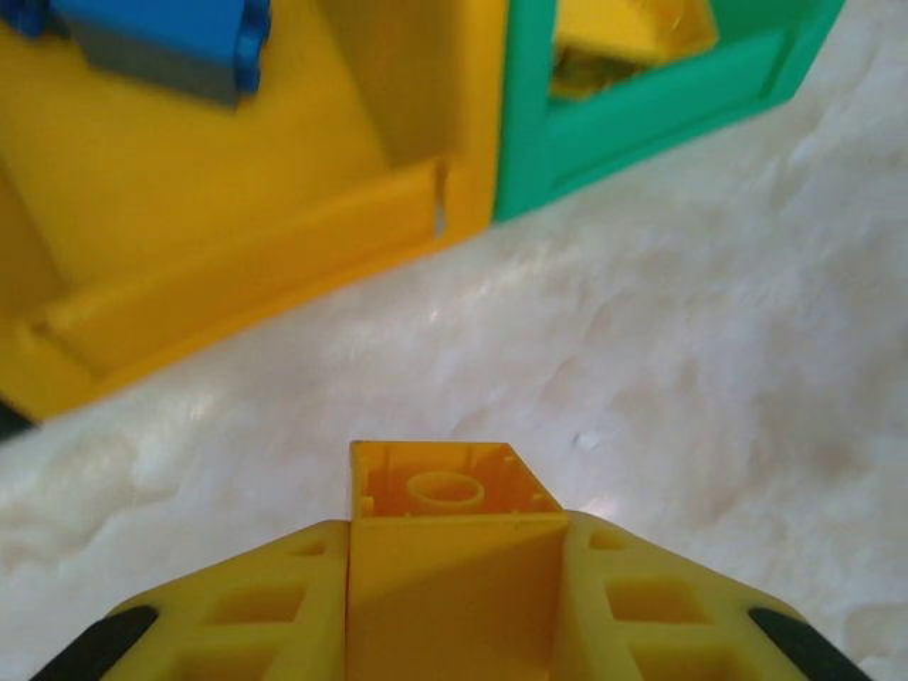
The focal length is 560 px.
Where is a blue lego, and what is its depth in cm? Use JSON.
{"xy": [187, 46], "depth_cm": 13.0}
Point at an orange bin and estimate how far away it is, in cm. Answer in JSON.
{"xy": [168, 220], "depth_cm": 15.6}
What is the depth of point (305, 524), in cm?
17.2
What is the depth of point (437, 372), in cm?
18.4
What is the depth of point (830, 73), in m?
0.23
